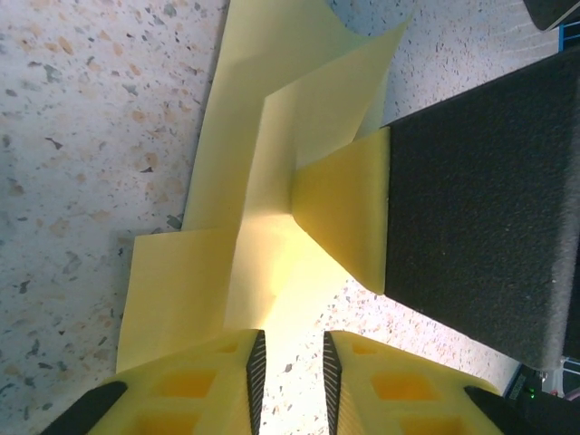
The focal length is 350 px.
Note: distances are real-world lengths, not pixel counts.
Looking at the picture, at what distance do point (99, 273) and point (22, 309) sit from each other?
0.017 meters

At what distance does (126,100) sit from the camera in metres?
0.089

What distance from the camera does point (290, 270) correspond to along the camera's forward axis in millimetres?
131

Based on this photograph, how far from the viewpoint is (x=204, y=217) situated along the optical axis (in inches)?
4.18

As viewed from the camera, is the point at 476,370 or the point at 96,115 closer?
the point at 96,115

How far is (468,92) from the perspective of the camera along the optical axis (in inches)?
2.44

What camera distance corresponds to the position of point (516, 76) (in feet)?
0.192

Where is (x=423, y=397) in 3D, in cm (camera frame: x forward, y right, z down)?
(6.5, 2.5, 3.3)

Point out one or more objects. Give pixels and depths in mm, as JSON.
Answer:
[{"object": "paper", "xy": [264, 181], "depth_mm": 114}]

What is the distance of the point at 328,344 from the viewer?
8.6cm

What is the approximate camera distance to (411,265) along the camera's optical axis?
71 millimetres

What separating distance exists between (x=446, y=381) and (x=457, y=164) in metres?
0.040

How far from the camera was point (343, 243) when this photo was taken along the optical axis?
84 millimetres

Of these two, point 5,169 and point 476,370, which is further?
point 476,370

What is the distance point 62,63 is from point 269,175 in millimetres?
62

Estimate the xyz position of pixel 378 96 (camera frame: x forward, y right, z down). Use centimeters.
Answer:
(16.8, 4.2, -5.8)

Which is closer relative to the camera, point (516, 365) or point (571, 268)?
point (571, 268)
